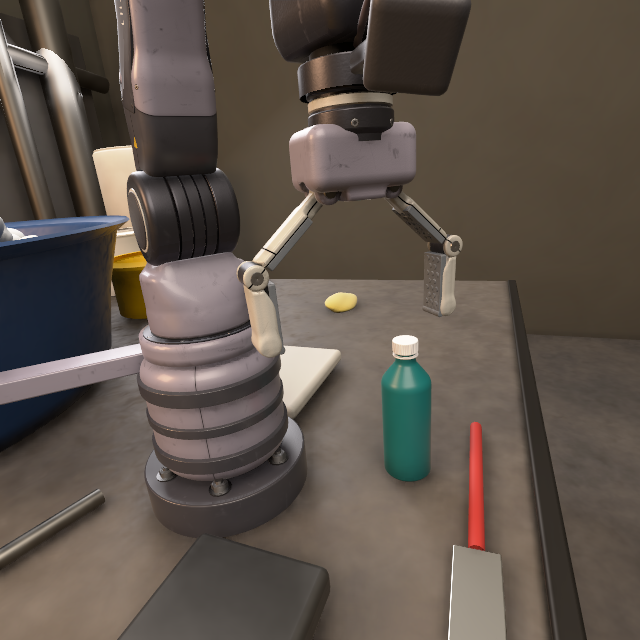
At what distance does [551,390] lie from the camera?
6.720ft

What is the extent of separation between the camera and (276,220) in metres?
3.147

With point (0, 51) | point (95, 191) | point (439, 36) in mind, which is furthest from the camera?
point (95, 191)

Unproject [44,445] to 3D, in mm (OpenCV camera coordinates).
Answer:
(-444, 202, 660)

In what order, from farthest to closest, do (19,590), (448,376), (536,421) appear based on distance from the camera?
(448,376), (536,421), (19,590)

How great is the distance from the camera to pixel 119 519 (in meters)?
0.495

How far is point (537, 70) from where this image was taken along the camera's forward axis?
2.267 m

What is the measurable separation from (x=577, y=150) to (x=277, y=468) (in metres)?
2.629

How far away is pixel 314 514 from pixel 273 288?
0.374 meters

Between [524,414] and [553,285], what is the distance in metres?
2.315

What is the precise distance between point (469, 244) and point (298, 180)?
2.725 metres

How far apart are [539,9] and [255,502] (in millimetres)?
2819

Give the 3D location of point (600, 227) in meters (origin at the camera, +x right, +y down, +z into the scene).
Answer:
(1.641, -0.541, 2.398)

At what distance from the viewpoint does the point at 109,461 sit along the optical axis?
0.606 m

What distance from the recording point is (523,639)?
33.3cm

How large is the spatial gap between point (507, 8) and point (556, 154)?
82.6cm

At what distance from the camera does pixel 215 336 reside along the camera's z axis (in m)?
0.427

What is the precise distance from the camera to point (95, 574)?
0.425m

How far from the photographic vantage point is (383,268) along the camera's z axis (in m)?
2.961

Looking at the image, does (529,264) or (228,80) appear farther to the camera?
(228,80)

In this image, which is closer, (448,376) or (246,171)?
(448,376)

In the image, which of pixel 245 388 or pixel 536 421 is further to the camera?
pixel 536 421

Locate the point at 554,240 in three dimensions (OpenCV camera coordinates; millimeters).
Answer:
(1434, -486, 2507)
